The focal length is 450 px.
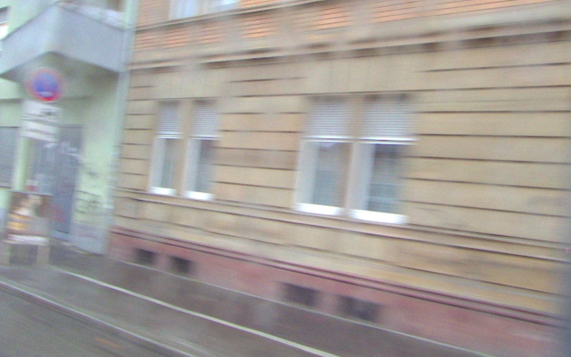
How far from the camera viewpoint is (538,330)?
5.19 metres

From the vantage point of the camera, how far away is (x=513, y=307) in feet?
17.7

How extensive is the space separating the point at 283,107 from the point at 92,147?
217 inches

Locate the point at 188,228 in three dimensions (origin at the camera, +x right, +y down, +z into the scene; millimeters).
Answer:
(-1894, 966, 8988)

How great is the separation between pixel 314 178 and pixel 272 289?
6.68 feet

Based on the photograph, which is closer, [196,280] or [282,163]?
[282,163]

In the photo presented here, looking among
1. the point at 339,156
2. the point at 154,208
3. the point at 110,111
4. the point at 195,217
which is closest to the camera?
the point at 339,156

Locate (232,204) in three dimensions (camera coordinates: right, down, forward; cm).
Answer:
(-97, 47, 836)

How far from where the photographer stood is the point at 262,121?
26.9ft

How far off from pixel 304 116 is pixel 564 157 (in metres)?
3.98

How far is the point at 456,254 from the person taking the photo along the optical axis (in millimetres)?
5949

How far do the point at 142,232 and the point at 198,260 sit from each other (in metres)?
1.79

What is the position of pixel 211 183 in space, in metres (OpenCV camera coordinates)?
(-1.42, 0.10, 8.91)

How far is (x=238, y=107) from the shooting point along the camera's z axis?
339 inches

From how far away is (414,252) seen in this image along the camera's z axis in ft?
20.5

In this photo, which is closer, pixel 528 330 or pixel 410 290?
pixel 528 330

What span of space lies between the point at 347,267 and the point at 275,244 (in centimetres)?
144

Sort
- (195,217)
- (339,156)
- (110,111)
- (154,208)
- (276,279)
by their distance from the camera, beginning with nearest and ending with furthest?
(276,279)
(339,156)
(195,217)
(154,208)
(110,111)

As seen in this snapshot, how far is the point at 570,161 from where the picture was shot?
534cm

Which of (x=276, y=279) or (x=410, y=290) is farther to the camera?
(x=276, y=279)

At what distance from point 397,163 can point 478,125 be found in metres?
1.62

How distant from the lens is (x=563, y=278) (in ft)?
17.6

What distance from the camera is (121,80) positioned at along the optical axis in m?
10.8
